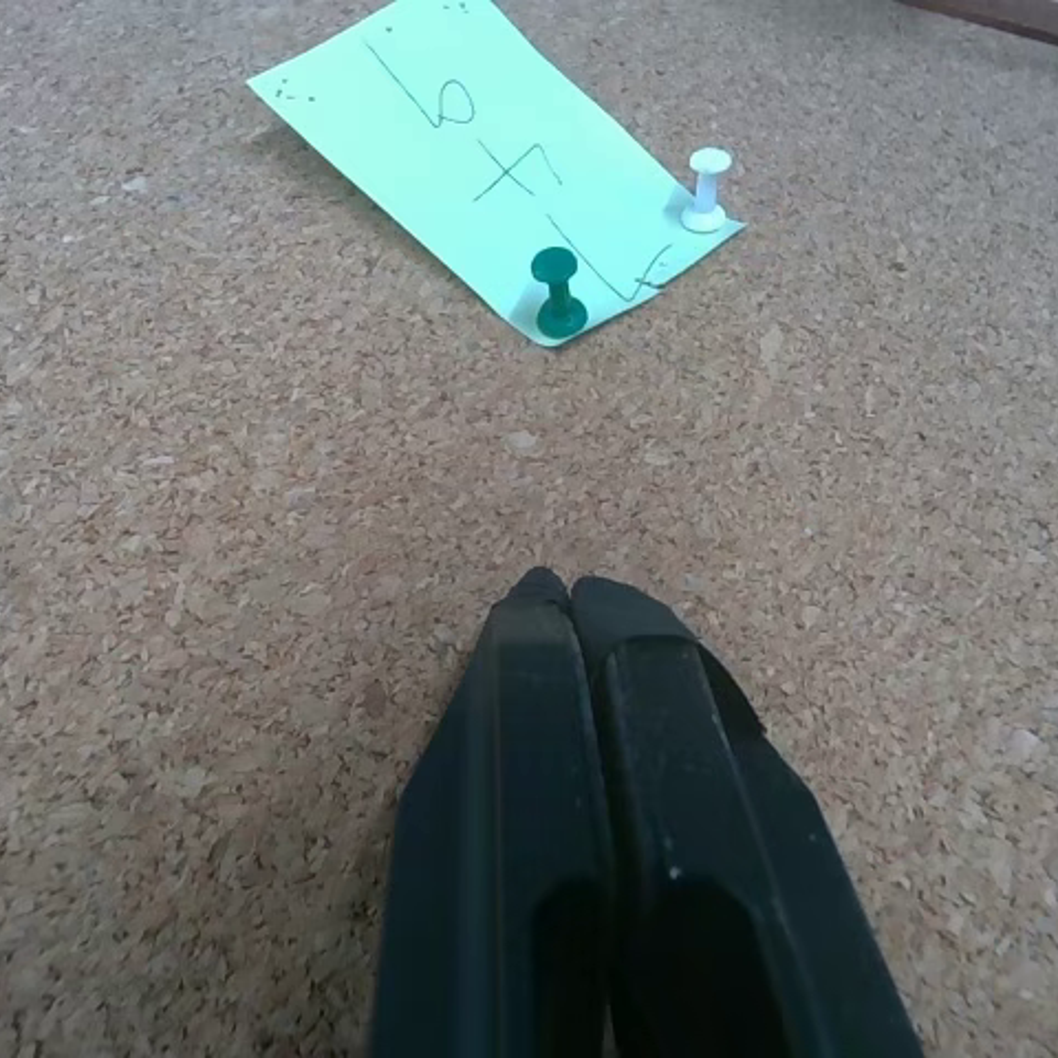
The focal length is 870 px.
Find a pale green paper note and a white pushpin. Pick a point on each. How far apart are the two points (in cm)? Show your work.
Pale green paper note: at (428, 100), depth ≈ 15.5 cm
White pushpin: at (704, 219), depth ≈ 15.3 cm
Difference in the image plane ≈ 5.4 cm
Depth difference = 15.5 - 15.3 = 0.2 cm
Total distance = sqrt(difference in the image plane^2 + depth difference^2) = sqrt(5.4^2 + 0.2^2) = 5.4 cm
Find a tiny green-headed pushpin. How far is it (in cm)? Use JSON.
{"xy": [560, 318], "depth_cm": 13.3}
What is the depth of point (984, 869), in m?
0.093
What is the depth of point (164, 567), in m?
0.105
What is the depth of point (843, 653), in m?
0.106
